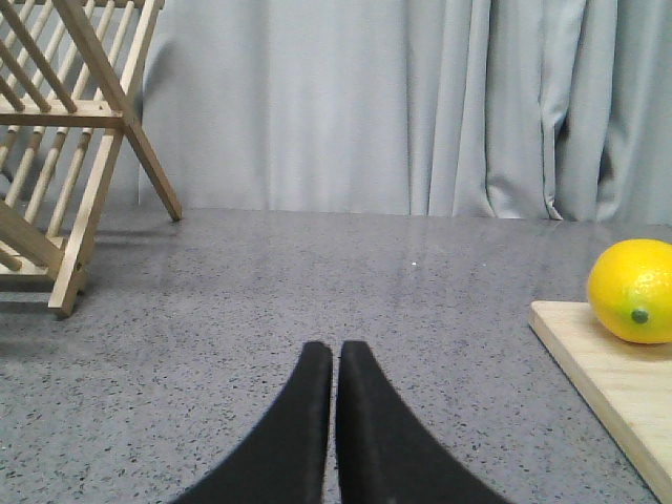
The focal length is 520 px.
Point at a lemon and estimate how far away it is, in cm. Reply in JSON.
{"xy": [628, 286], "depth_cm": 31.1}
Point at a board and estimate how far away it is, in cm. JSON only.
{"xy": [622, 377], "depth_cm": 29.7}
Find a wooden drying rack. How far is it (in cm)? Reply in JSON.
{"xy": [40, 252], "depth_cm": 36.9}
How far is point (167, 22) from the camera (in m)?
0.636
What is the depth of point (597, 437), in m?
0.275
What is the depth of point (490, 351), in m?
0.359
